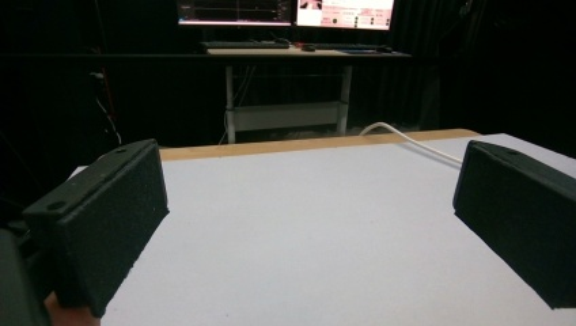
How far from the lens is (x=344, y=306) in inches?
9.14

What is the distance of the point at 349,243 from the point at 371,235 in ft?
0.096

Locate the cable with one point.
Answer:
[408, 139]

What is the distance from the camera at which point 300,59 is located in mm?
1219

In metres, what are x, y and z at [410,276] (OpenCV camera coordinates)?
(0.110, 0.101, 0.262)

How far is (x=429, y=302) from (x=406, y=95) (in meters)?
2.717

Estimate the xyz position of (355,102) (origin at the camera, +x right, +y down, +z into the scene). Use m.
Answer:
(0.588, -0.533, 2.589)

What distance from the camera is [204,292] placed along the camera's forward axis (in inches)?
9.49

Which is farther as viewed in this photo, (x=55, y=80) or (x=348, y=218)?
(x=55, y=80)

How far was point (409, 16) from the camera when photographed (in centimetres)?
222.3

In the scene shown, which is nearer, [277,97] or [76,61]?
[76,61]

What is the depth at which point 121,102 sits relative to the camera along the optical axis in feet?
6.355

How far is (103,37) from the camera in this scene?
178.2cm

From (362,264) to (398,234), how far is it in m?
0.068

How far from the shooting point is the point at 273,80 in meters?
2.205

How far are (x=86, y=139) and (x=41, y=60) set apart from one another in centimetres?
43.9

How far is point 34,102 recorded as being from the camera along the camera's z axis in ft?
3.872

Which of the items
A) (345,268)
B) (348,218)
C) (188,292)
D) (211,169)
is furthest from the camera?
(211,169)
